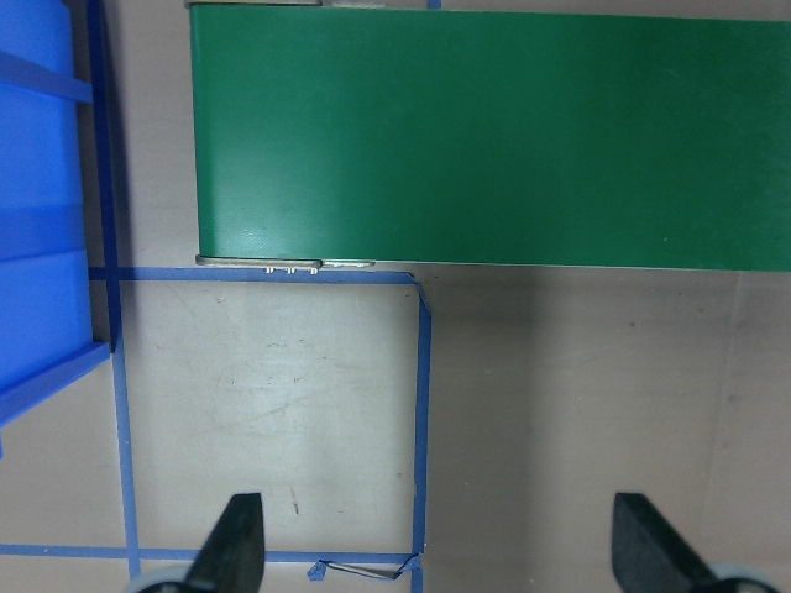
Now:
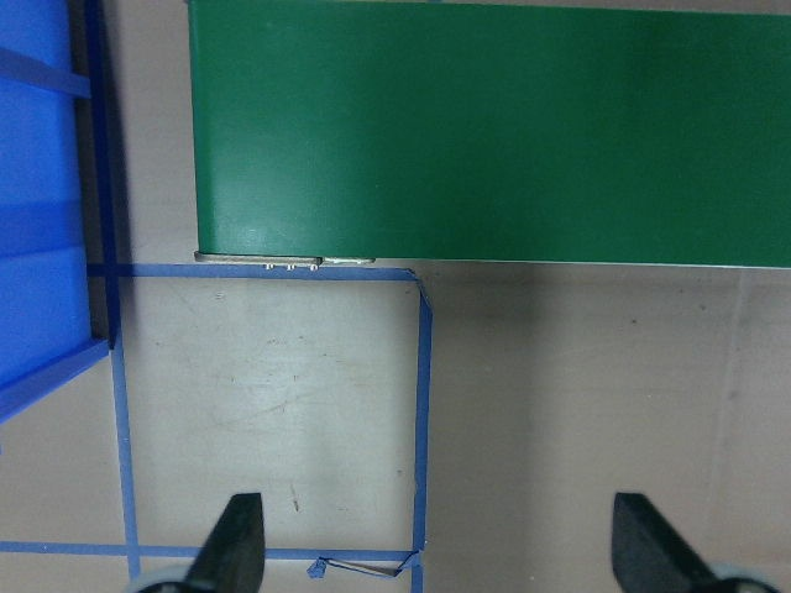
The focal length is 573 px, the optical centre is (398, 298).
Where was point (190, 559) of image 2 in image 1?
[191, 560]
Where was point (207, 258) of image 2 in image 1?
[207, 262]
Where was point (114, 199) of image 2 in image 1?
[115, 203]
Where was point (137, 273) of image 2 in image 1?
[139, 277]
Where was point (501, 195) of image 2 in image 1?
[500, 199]
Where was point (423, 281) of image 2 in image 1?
[422, 284]
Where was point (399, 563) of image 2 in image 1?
[399, 566]
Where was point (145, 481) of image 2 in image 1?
[145, 484]
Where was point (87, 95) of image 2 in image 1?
[89, 100]
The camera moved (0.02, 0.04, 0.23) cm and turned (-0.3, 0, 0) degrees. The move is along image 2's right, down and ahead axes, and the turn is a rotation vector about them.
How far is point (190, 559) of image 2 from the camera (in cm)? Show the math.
Same point in image 1: (191, 560)
Lens distortion: small
Without the rotation = (191, 560) rotated by (0.3, 0, 0) degrees = (191, 556)
Disparity in y = 556 - 559 = -3 px, too small to triangulate
Depth: about 48.4 cm
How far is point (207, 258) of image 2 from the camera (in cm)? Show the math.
Same point in image 1: (207, 262)
Lens distortion: small
Without the rotation = (207, 262) rotated by (0.3, 0, 0) degrees = (207, 259)
Disparity in y = 259 - 258 = 1 px, too small to triangulate
Depth: about 36.3 cm
